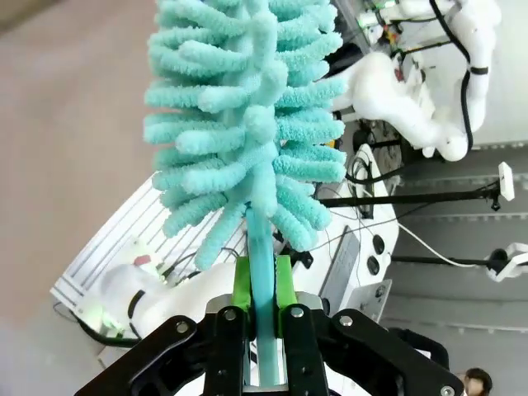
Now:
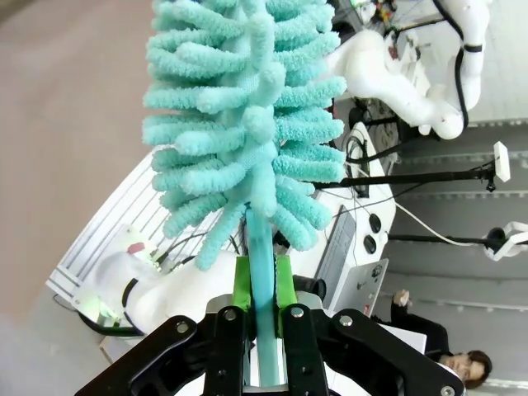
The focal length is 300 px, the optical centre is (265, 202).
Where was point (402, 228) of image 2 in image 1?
[405, 249]
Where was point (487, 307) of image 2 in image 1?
[488, 329]
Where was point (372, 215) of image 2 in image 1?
[376, 236]
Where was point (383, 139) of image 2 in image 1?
[386, 161]
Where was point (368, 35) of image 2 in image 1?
[375, 56]
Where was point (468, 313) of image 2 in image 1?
[469, 335]
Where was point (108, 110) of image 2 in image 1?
[121, 121]
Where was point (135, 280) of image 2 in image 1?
[142, 292]
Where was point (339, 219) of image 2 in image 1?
[343, 239]
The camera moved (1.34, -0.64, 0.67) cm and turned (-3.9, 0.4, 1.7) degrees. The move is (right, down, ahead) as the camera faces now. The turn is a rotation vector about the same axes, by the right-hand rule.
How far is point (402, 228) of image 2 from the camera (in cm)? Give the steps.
Match in image 1: (405, 249)
Lens distortion: too large to triangulate
Depth by eye ≈ 280.4 cm
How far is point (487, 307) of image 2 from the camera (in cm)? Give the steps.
Match in image 1: (488, 329)
Lens distortion: too large to triangulate
Depth by eye ≈ 184.2 cm
